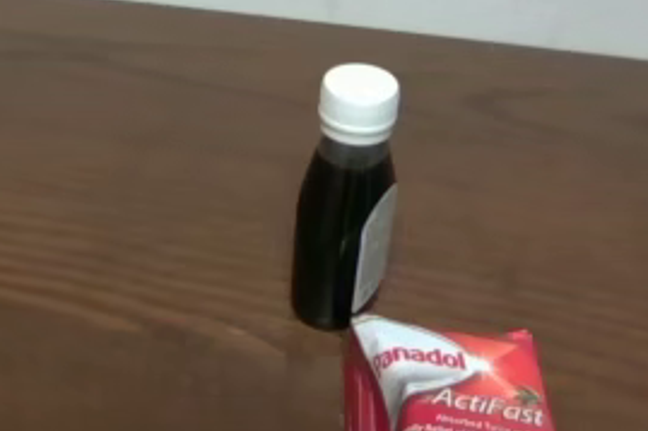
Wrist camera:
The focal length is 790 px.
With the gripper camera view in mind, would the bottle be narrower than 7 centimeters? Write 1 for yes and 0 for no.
1
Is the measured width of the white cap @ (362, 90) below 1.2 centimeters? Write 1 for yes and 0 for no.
0
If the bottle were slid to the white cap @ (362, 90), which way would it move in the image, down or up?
Up.
